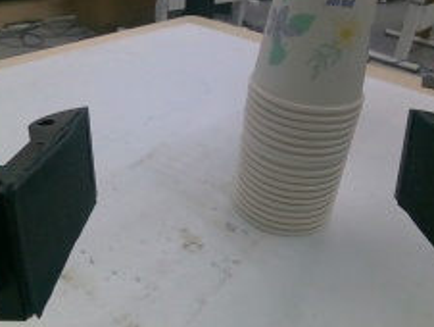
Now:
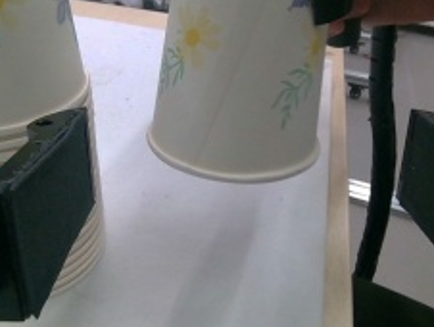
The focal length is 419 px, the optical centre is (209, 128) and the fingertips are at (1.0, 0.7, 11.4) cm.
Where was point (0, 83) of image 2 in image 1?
[332, 81]
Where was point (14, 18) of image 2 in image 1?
[352, 44]
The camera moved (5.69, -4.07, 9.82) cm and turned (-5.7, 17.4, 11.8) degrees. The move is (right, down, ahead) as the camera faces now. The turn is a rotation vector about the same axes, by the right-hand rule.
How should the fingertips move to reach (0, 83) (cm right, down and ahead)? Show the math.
In image 1: (332, 81)
Lens distortion: small
With the camera's turn undone = (332, 81) rotated by (5.7, -17.4, -11.8) degrees = (187, 30)
Disparity in x = 187 - 0 = 187 px
Pixels from centre = 187 - 209 = -22 px
Depth = (focal length * move right - pixels from centre * move ahead) / disparity = (419 * 5.69 - (-22) * 9.82) / 187 = (2384.11 - (-216.04)) / 187 = 2600.15 / 187 = 13.9 cm
Right of the camera = (x - centre x) * depth / focal length = (0 - 209) * 13.9 / 419 = -6.9 cm
Down from the camera = (y - centre y) * depth / focal length = (83 - 128) * 13.9 / 419 = -1.5 cm
Offset = (right, down, depth) - fingertips = (-6.9, -1.5, 13.9) - (1.0, 0.7, 11.4) = (-7.9, -2.2, 2.5) cm
If I closed now, would that point be between the fingertips? no
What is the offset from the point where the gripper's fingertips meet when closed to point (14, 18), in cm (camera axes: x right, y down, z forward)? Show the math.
In image 1: (352, 44)
Lens distortion: small
With the camera's turn undone = (352, 44) rotated by (5.7, -17.4, -11.8) degrees = (199, -9)
Disparity in x = 199 - 14 = 185 px
Pixels from centre = 199 - 209 = -10 px
Depth = (focal length * move right - pixels from centre * move ahead) / disparity = (419 * 5.69 - (-10) * 9.82) / 185 = (2384.11 - (-98.2)) / 185 = 2482.31 / 185 = 13.4 cm
Right of the camera = (x - centre x) * depth / focal length = (14 - 209) * 13.4 / 419 = -6.2 cm
Down from the camera = (y - centre y) * depth / focal length = (18 - 128) * 13.4 / 419 = -3.5 cm
Offset = (right, down, depth) - fingertips = (-6.2, -3.5, 13.4) - (1.0, 0.7, 11.4) = (-7.2, -4.2, 2.0) cm
If I closed now, would that point be between the fingertips? no
